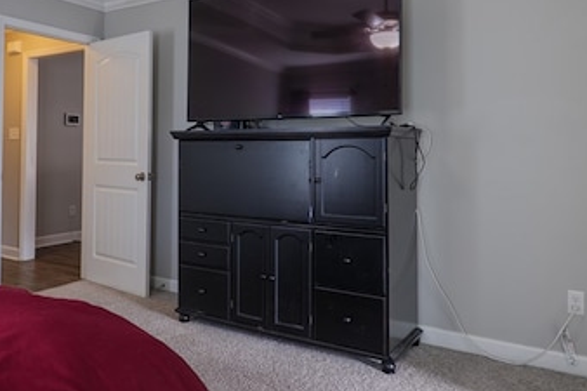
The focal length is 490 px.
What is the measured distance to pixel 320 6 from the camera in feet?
9.23

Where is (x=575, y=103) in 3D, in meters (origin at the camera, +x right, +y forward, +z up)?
(1.40, 2.57, 0.47)

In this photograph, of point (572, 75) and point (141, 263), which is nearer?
point (572, 75)

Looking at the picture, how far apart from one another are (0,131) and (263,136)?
1.98 m

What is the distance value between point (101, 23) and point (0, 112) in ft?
4.13

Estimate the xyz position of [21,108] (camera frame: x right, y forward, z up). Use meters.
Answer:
(-2.79, 4.74, 0.89)

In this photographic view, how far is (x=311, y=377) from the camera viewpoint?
2.55m

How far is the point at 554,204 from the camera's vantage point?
8.73 feet

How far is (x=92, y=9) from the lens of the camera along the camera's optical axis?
155 inches

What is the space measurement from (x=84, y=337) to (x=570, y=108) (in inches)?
97.6

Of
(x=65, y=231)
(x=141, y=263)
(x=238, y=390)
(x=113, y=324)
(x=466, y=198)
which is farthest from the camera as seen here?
(x=65, y=231)

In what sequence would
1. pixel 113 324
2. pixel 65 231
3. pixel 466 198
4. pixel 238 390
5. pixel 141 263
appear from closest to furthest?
1. pixel 113 324
2. pixel 238 390
3. pixel 466 198
4. pixel 141 263
5. pixel 65 231

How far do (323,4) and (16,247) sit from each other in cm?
399

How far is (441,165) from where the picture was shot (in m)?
2.89

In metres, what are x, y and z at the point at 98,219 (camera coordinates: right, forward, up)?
(-1.62, 3.96, -0.19)

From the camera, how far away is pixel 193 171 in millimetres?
3142

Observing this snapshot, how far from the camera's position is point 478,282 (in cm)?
287

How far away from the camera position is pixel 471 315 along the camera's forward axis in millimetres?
2906

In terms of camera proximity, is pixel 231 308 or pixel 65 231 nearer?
pixel 231 308

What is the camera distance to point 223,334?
306cm

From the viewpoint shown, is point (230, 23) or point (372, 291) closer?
point (372, 291)

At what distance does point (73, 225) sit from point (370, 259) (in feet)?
14.4

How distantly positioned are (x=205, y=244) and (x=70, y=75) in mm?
3590
